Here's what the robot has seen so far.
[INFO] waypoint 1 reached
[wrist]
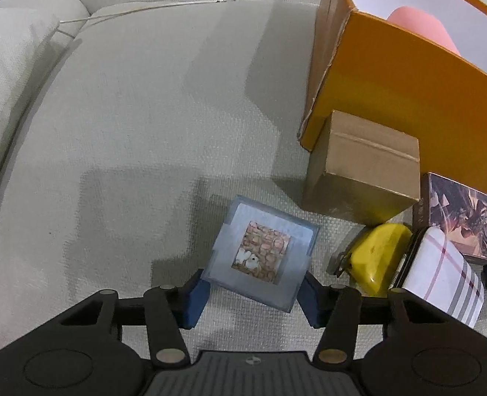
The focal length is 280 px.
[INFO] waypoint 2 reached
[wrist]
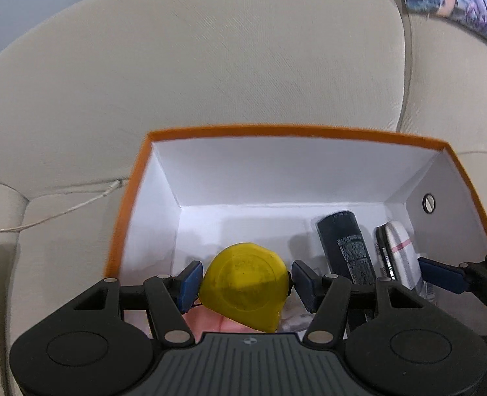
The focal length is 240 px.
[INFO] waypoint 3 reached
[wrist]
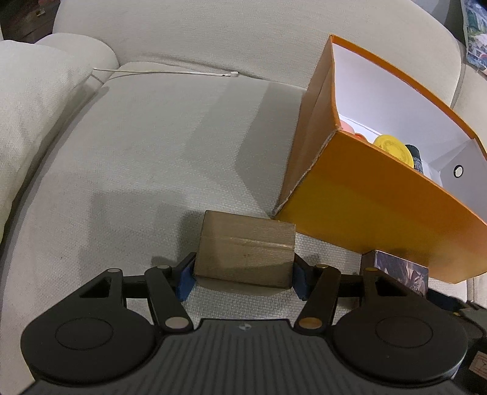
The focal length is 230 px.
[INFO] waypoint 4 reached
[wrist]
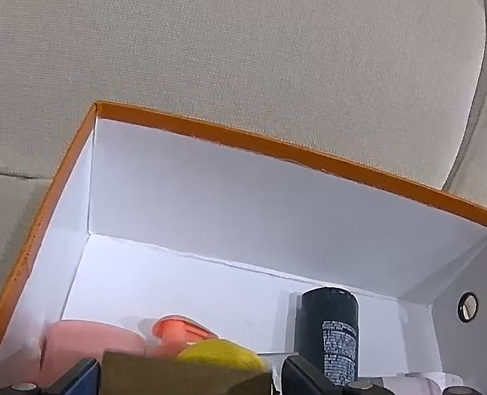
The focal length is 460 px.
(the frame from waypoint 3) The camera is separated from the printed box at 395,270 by 180 mm.
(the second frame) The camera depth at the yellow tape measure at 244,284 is 127 mm.
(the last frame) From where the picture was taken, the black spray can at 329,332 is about 285 mm away.
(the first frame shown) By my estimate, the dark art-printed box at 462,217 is 164 mm from the camera.
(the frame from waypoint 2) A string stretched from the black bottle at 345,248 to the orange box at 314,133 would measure 110 mm.
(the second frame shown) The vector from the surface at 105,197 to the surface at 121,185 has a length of 32 mm.
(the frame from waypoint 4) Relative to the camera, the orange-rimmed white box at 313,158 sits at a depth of 270 mm.
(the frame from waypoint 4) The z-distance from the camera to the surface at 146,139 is 264 mm.
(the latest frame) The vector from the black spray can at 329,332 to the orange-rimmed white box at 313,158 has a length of 112 mm.
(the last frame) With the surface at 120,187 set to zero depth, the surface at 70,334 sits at -83 mm.
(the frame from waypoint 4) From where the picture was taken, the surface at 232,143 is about 265 mm away.
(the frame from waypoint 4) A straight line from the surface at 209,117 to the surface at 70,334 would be 236 mm long.
